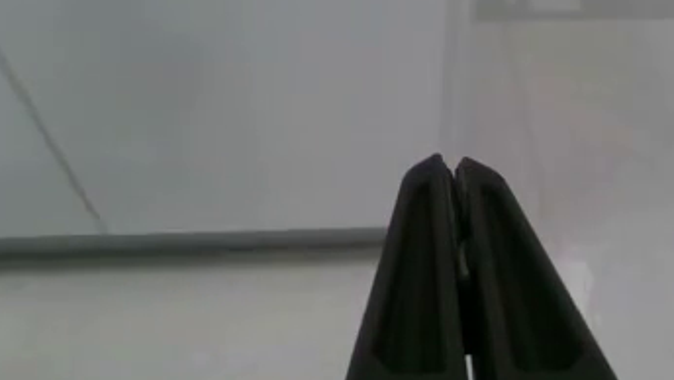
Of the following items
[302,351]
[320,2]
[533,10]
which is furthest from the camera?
[533,10]

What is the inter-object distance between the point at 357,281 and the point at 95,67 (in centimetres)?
41.2

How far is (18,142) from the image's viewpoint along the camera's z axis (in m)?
0.663

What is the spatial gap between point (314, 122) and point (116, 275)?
15.80 inches

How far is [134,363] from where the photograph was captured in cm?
78.0

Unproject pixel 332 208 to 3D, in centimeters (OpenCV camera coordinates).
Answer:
(-0.4, 2.0, 71.7)

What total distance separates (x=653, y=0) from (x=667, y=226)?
503 millimetres

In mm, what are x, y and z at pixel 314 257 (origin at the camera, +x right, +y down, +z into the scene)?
(-28, 89, 850)

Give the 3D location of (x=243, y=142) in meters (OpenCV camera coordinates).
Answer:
(-0.088, -0.047, 0.633)

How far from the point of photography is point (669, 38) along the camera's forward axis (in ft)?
3.554

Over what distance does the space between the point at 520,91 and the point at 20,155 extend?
0.715 m

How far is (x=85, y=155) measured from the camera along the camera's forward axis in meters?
0.664

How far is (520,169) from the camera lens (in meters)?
0.919

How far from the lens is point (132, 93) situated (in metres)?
0.587

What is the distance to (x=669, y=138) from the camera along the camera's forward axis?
3.059ft

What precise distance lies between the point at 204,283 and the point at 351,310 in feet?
0.632

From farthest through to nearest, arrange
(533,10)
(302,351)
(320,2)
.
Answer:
1. (533,10)
2. (302,351)
3. (320,2)

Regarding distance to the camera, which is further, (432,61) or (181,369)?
(181,369)

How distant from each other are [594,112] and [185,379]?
71.2 cm

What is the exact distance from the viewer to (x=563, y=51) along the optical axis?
42.45 inches

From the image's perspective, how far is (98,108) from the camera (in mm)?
606

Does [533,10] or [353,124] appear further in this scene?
[533,10]

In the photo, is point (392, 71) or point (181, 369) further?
point (181, 369)
